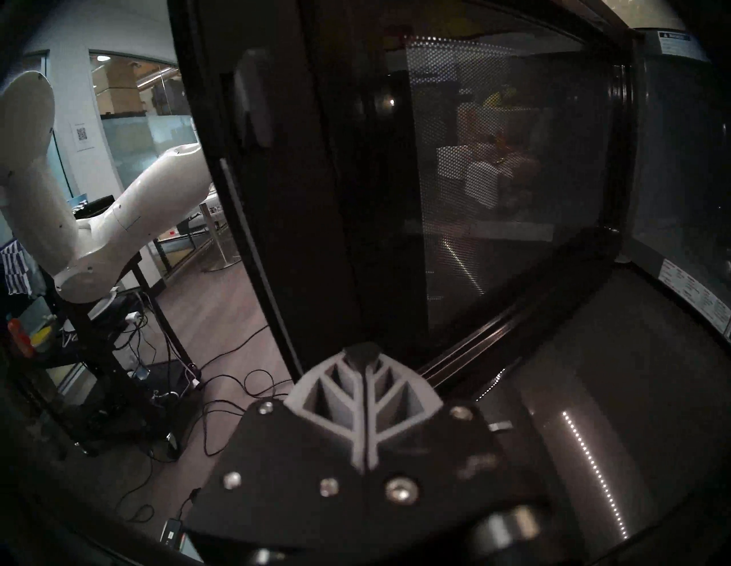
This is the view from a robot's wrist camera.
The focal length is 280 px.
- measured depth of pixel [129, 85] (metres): 2.401
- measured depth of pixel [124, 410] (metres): 1.077
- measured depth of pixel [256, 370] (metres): 1.477
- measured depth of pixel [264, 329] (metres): 1.811
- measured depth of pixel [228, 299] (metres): 2.277
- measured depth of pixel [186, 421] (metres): 1.190
